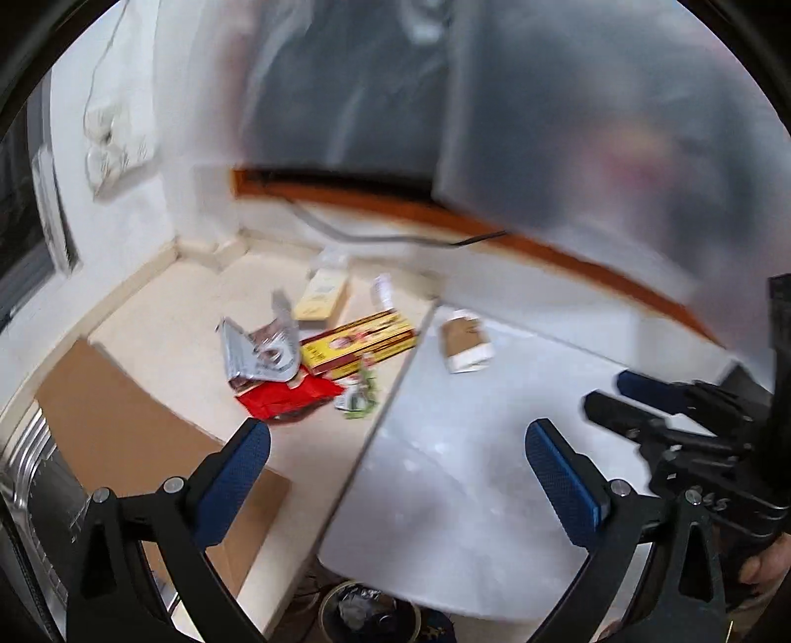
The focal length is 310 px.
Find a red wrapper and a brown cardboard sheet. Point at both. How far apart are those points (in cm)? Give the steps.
Red wrapper: at (278, 402), depth ≈ 29.1 cm
Brown cardboard sheet: at (147, 436), depth ≈ 24.6 cm
Gap in the image plane ≈ 16.8 cm
Depth gap = 29.1 - 24.6 = 4.5 cm
Total distance = √(gap in the image plane² + depth gap²) = √(16.8² + 4.5²) = 17.4 cm
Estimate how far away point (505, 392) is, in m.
0.350
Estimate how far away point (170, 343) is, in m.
0.359
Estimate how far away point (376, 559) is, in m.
0.209
